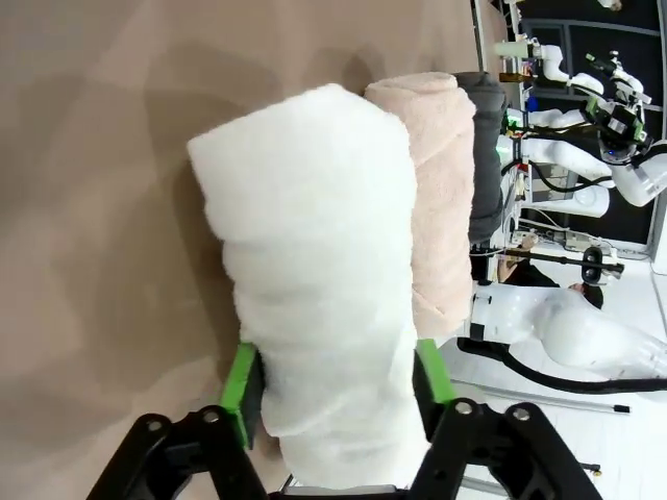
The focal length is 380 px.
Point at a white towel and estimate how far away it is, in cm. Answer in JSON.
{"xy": [306, 179], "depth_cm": 10.8}
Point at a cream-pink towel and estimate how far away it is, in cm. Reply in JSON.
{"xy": [436, 111], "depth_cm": 21.5}
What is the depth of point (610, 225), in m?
3.712
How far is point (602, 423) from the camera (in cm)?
210.8
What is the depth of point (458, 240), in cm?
26.5
